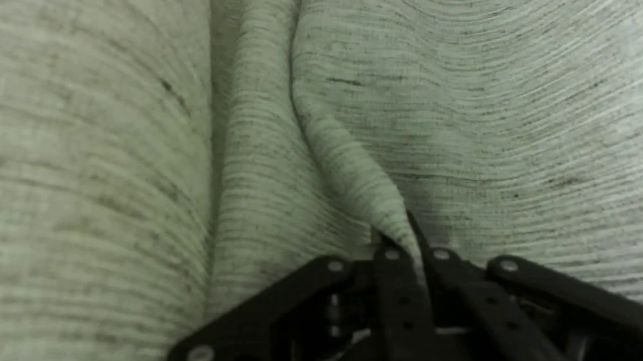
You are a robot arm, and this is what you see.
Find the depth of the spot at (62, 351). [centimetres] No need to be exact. 8 centimetres.
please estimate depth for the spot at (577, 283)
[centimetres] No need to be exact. The depth is 11 centimetres.
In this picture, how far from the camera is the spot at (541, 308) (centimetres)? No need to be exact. Estimated at 11 centimetres.
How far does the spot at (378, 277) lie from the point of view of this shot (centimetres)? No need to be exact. Somewhere near 11 centimetres.
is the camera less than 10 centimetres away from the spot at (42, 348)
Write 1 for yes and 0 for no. 1
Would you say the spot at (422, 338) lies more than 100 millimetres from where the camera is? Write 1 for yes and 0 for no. 0
